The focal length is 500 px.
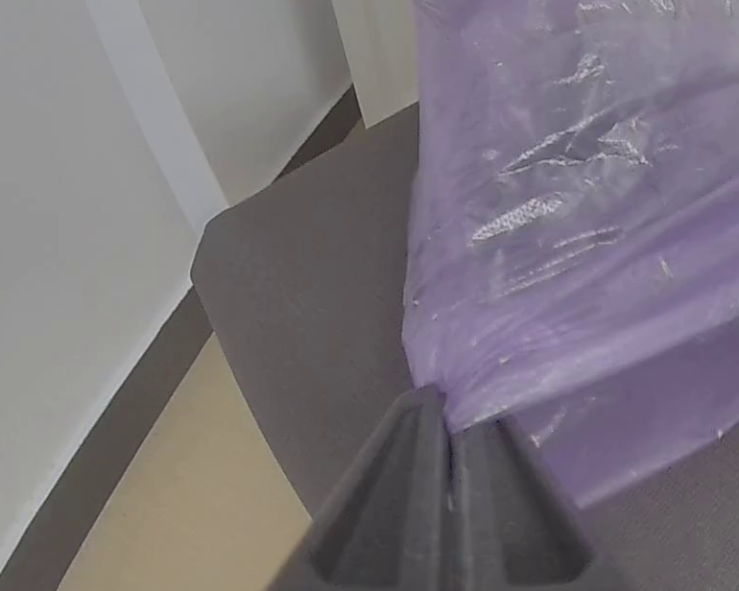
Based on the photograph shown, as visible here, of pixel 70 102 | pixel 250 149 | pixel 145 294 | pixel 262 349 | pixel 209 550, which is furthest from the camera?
pixel 250 149

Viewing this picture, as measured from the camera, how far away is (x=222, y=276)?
0.836ft

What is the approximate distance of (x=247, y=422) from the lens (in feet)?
2.327

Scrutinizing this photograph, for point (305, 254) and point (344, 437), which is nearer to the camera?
point (344, 437)

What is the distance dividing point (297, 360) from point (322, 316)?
22 mm

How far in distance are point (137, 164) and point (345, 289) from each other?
52.3 cm

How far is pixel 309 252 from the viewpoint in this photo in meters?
0.247

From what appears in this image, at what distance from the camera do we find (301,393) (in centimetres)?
20.1

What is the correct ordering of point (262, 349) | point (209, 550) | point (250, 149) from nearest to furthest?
point (262, 349), point (209, 550), point (250, 149)

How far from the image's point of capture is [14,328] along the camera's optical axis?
1.748ft

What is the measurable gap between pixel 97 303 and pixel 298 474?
552 millimetres

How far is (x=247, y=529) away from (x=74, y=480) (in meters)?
0.237

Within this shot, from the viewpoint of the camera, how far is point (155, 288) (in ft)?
2.327

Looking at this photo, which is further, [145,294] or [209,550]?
[145,294]

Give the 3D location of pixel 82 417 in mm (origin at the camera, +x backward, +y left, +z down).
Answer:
(-636, 373, 175)

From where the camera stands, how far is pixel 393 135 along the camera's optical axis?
0.286 metres

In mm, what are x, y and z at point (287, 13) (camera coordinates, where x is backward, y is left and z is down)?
(-789, 161, -487)

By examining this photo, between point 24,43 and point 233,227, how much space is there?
407 mm

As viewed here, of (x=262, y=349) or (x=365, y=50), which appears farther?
(x=365, y=50)

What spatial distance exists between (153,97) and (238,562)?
0.543 m

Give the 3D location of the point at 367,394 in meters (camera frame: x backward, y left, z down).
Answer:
(-0.193, 0.001, 0.037)

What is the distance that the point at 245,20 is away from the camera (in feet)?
2.344

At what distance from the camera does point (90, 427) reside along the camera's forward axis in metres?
0.648
